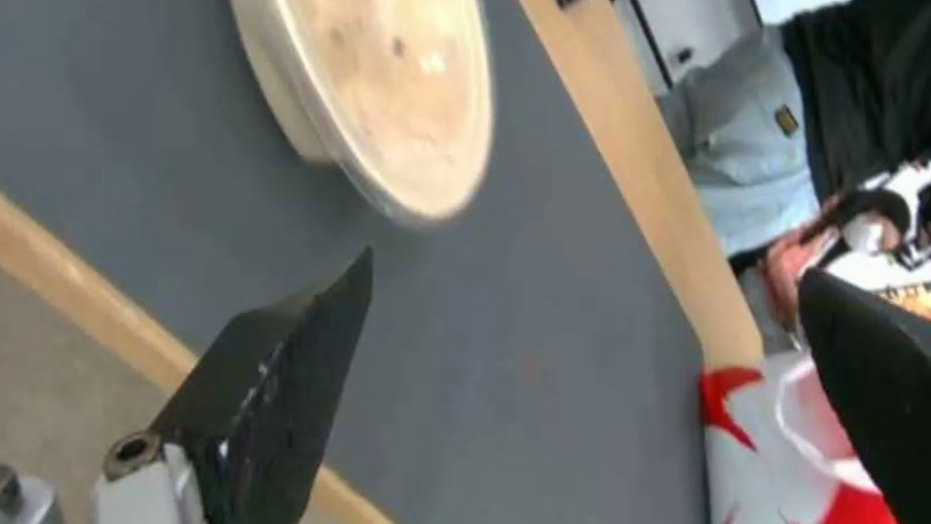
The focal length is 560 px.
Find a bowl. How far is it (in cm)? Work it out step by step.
Position in the image: (371, 34)
Endpoints: (249, 61), (482, 22)
Apparent size = √((482 - 249)² + (61 - 22)²) = 236 px
Physical size ≈ 12.3 cm
Distance = focal length · physical size / apparent size = 560 · 12.3 / 236 = 29.2 cm
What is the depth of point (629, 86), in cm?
76.2
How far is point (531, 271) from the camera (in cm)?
44.3
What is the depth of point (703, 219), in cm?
94.1
